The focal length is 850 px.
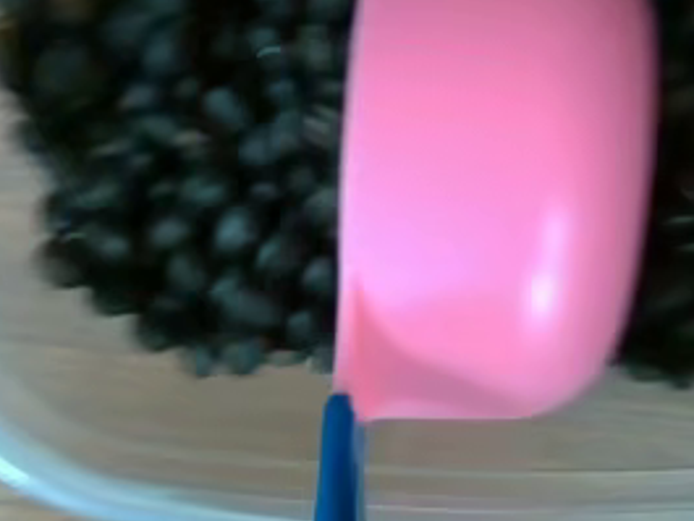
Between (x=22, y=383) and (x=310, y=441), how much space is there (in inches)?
2.74

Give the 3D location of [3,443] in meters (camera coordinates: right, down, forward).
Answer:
(-0.084, 0.045, 0.205)

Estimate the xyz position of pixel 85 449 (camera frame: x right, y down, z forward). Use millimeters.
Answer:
(-64, 46, 205)

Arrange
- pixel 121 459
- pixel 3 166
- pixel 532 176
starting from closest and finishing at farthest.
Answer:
pixel 532 176
pixel 3 166
pixel 121 459

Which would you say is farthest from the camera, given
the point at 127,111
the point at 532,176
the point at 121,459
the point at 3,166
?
the point at 121,459

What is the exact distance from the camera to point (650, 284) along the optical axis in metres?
0.150

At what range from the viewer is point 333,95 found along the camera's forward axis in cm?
13.6

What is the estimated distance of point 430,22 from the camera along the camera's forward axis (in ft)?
0.384

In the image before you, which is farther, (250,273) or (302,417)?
(302,417)

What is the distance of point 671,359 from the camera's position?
150 mm

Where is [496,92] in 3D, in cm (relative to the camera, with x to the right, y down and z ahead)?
(2.0, -2.2, 11.5)

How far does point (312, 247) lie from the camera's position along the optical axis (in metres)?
0.145

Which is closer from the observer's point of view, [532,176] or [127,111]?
[532,176]

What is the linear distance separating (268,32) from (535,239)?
5.3 centimetres

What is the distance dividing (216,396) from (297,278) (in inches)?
2.56

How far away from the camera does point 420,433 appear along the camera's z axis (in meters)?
0.201

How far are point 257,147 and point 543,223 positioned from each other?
0.163 feet

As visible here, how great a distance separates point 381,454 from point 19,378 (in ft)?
0.288

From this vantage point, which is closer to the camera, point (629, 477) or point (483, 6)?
point (483, 6)

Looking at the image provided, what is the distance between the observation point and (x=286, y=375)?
19.7cm

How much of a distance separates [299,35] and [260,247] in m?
0.035

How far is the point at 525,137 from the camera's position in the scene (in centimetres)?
11.4

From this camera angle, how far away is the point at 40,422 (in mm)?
203
